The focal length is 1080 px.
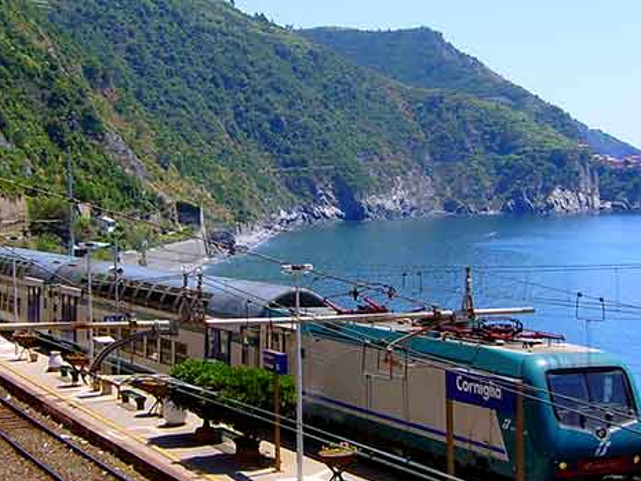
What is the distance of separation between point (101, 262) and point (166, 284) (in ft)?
29.3

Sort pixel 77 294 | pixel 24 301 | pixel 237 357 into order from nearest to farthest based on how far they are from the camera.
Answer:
pixel 237 357 < pixel 77 294 < pixel 24 301

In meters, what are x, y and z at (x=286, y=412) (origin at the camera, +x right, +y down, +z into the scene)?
(-0.79, 3.96, 24.69)

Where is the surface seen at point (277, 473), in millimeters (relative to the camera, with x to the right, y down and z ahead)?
(-877, 4782, 22072)

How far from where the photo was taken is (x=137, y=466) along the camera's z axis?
23019mm

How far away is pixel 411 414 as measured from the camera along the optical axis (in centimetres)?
2220

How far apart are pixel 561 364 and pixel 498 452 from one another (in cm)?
202

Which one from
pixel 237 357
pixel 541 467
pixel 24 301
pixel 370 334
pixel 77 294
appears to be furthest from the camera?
pixel 24 301

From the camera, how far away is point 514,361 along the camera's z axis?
19.7 metres

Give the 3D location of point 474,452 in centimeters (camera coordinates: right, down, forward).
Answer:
(297, 409, 2074)

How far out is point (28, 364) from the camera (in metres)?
37.0

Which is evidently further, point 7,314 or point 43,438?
point 7,314

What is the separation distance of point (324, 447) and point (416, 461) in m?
3.46

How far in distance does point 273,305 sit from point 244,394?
142 inches

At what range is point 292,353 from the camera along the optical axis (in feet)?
82.1

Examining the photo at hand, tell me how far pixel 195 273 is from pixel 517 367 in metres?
12.8

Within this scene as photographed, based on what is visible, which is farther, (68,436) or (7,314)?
(7,314)

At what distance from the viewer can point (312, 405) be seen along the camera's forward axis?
25.9m

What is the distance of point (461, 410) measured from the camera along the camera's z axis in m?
21.1

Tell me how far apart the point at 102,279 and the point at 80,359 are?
2952 millimetres

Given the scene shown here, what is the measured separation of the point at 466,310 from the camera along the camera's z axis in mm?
18788

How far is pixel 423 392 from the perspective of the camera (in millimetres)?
21806

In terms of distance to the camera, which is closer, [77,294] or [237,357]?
[237,357]
